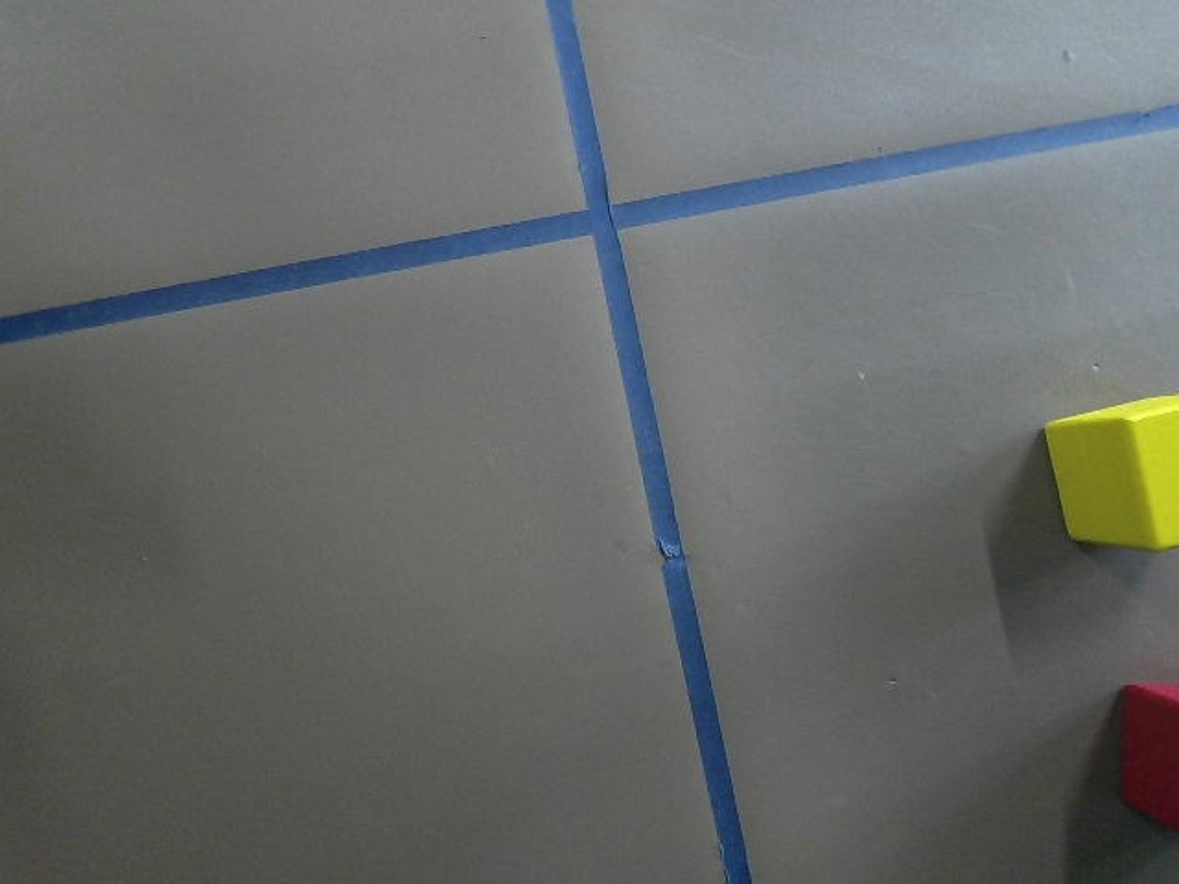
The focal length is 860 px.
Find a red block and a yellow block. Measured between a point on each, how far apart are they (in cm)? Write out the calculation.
Red block: at (1148, 704), depth: about 33.9 cm
Yellow block: at (1115, 455), depth: about 31.2 cm
Offset in the image plane: about 10.4 cm
Depth offset = 33.9 - 31.2 = 2.7 cm
Distance = sqrt(offset in the image plane^2 + depth offset^2) = sqrt(10.4^2 + 2.7^2) = 10.7 cm
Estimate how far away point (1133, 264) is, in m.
0.357
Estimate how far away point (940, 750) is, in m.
0.345
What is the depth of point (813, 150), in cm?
34.6
